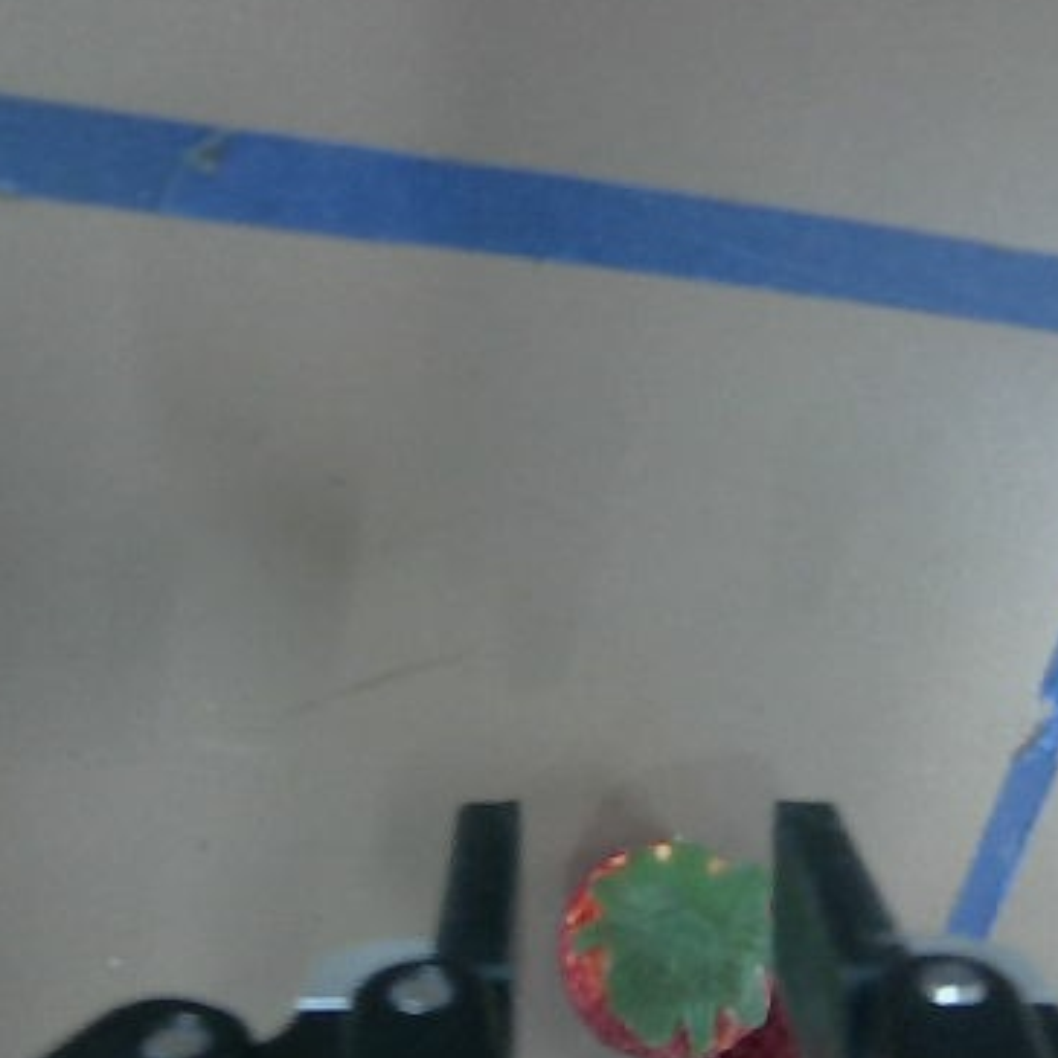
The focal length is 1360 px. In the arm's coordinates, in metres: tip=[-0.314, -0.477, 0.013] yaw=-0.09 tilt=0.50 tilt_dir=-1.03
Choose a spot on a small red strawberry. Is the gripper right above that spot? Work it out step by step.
Small red strawberry: at (664, 946)
Spot straight below the gripper: (599, 776)
Error right in the image ≈ 0.005 m
Error up in the image ≈ -0.023 m
Image right, in the arm's axes = (cos(yaw), sin(yaw)) = (cos(-0.09), sin(-0.09)) = (0.996, -0.090)
Image up, in the arm's axes = (-sin(yaw), cos(yaw)) = (0.090, 0.996)
Move = error right × image right + error up × image up = 0.005 × (0.996, -0.090) + (-0.023) × (0.090, 0.996) = (0.003, -0.023) m
Target = tip + move = (-0.314, -0.477) + (0.003, -0.023) = (-0.311, -0.500) m
Length of the move = √(0.003² + (-0.023)²) = 0.023 m
Lined up (within 0.02 m)? 0.023 ≥ 0.02, so no
